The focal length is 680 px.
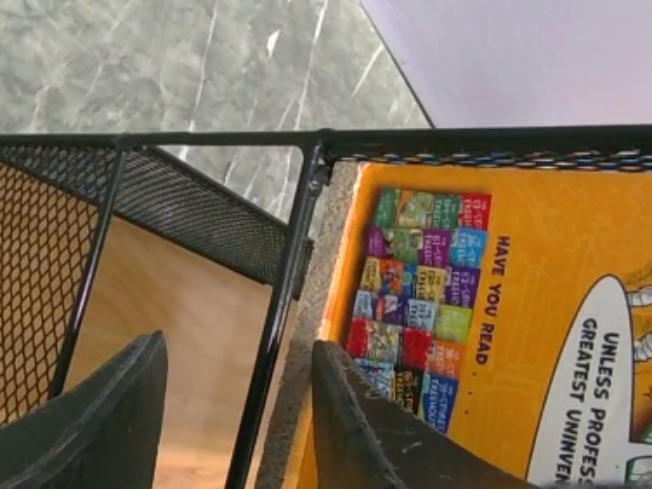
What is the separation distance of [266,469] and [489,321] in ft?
0.190

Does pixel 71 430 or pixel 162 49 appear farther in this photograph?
pixel 162 49

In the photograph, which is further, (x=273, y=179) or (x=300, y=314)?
(x=273, y=179)

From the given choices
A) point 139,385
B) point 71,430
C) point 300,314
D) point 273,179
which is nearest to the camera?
point 71,430

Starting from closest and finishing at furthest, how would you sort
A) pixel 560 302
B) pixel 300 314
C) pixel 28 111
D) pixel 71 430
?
1. pixel 71 430
2. pixel 560 302
3. pixel 300 314
4. pixel 28 111

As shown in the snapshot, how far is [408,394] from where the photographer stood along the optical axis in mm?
144

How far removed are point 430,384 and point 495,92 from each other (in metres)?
0.500

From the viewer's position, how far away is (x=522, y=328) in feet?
0.443

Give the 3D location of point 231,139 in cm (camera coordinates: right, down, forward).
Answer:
(-2.4, -2.7, 17.3)

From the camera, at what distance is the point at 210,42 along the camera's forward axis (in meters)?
0.359

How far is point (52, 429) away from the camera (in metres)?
0.087

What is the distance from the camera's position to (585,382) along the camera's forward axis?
12.6 centimetres

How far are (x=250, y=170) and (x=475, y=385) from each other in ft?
0.934

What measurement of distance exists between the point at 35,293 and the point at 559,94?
492 millimetres

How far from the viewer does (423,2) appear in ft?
1.685

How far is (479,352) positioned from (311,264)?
0.142 feet

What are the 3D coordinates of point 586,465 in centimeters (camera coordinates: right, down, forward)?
(4.6, 3.9, 12.3)

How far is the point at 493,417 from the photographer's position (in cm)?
13.4

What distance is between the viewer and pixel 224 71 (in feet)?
1.217

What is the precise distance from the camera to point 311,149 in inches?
6.27

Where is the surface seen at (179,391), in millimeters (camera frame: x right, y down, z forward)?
(-76, 76, 344)

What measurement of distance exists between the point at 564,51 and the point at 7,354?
46.3 cm

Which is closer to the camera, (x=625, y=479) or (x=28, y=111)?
(x=625, y=479)
